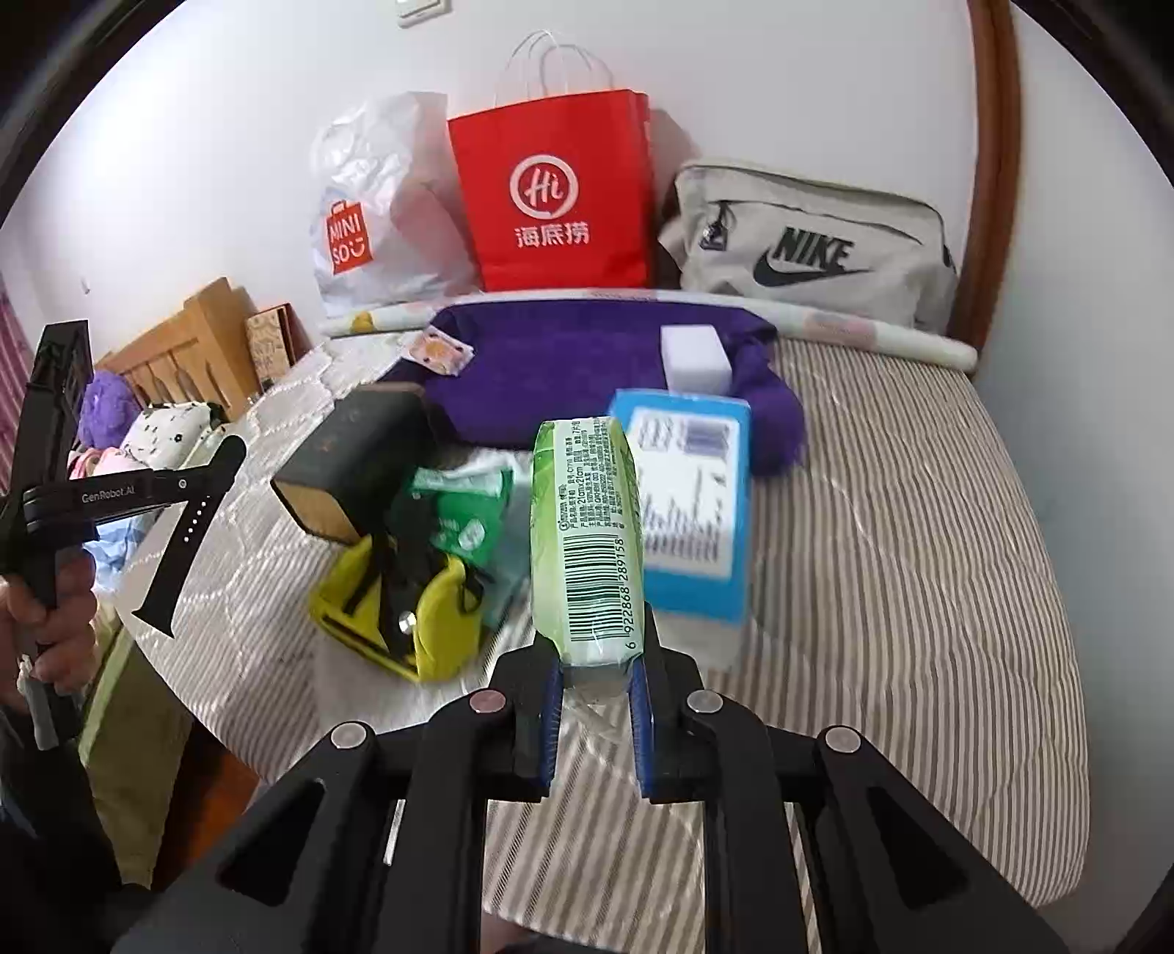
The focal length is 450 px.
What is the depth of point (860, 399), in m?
0.368
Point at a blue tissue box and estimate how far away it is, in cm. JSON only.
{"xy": [686, 499], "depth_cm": 22.0}
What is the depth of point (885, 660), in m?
0.204
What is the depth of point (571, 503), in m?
0.116
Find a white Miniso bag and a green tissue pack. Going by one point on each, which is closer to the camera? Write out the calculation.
White Miniso bag: pixel (367, 213), depth: about 44.0 cm
Green tissue pack: pixel (587, 528), depth: about 11.2 cm
Compare the depths: 11.2 < 44.0
Closer to the camera: green tissue pack
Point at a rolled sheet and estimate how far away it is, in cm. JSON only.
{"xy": [880, 330], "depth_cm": 39.8}
